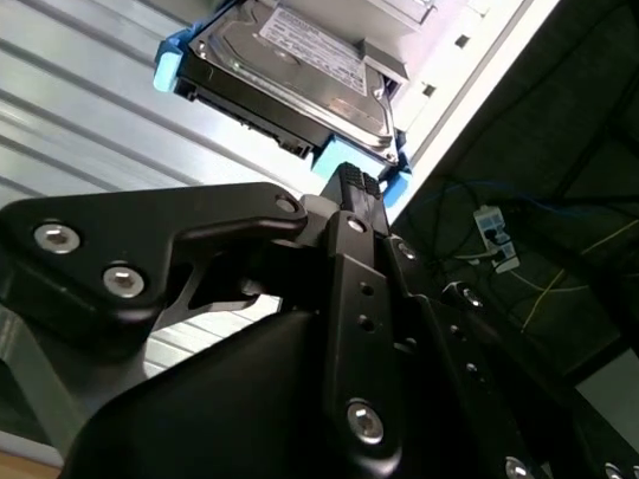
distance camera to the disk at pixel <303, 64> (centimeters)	22.3
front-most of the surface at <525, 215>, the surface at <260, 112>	surface at <260, 112>
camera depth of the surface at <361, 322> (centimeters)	8.7
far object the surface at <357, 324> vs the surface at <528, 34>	surface at <528, 34>
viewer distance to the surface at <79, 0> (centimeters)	31.6
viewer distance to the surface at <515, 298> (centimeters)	152.0
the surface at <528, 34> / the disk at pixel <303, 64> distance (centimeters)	18.5
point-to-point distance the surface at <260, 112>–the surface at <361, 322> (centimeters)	13.2
